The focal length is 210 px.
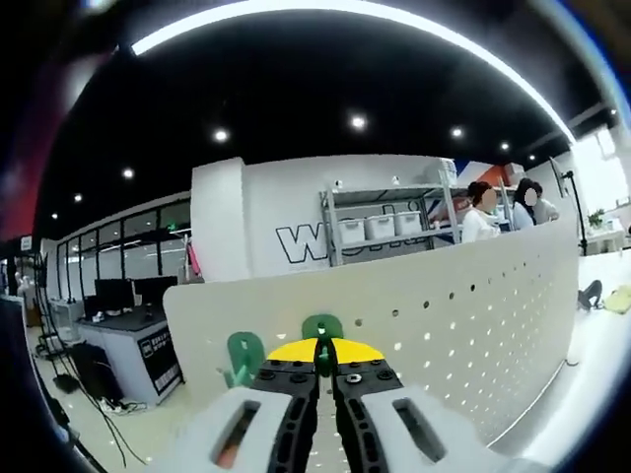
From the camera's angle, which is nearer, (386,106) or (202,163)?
(386,106)

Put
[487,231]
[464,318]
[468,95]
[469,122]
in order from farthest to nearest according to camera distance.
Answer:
[469,122], [468,95], [487,231], [464,318]

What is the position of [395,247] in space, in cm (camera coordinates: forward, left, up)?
(267.9, -100.7, -8.7)

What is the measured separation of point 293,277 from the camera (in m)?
0.127

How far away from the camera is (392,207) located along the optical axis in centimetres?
275.3

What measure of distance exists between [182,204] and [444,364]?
3756mm

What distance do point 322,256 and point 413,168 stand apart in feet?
6.450

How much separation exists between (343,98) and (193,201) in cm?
225.3

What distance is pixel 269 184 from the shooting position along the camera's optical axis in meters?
2.622

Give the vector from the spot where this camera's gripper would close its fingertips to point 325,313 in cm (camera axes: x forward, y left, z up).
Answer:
(0.2, -0.6, 0.5)

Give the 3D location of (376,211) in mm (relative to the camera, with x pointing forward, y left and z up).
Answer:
(2718, -742, 403)

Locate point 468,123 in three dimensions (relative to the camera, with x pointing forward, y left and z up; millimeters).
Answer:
(2380, -2448, 1949)

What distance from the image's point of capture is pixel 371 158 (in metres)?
2.838

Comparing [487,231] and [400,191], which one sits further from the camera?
[400,191]

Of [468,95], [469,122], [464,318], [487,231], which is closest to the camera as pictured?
[464,318]

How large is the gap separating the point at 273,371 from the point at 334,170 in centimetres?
286.4

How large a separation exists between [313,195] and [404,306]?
2.612m

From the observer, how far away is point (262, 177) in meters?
2.627

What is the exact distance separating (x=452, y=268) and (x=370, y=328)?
79mm

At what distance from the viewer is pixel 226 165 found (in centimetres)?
231.8

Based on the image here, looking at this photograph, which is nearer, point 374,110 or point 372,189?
point 372,189

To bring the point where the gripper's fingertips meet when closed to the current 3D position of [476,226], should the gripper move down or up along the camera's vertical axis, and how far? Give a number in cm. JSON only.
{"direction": "up", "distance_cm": 16.2}

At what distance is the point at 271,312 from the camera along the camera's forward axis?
123mm

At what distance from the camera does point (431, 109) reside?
87.52 inches

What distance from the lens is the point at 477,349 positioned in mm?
133

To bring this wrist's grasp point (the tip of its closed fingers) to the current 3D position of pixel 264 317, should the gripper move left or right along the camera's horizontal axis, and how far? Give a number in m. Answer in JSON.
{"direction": "left", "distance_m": 0.033}

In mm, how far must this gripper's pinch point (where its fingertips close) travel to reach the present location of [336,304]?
17
